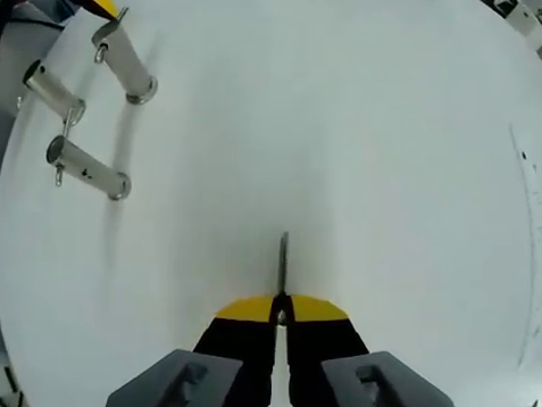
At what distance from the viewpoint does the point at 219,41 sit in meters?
0.158

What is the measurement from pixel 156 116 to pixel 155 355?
15.4 cm

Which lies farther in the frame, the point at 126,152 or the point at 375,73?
the point at 375,73

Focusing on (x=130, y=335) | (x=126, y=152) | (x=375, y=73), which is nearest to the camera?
(x=130, y=335)

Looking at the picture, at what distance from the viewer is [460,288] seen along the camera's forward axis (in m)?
0.127

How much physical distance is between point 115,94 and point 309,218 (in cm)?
17.2

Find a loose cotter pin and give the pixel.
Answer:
(284,260)

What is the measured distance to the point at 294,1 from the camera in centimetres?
17.4

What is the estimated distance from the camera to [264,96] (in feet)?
0.485

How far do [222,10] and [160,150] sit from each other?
15.0 cm

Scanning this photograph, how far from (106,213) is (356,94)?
7.43 inches

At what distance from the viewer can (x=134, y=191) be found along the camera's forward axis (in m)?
0.131

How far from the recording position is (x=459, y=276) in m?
0.129

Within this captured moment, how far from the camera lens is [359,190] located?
13.8 cm

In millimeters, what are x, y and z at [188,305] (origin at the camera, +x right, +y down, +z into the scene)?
(-46, 57, 121)

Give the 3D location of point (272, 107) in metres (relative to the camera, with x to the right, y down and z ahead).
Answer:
(0.001, -0.062, 0.146)

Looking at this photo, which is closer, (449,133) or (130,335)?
(130,335)

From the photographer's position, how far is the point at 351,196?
5.39 inches
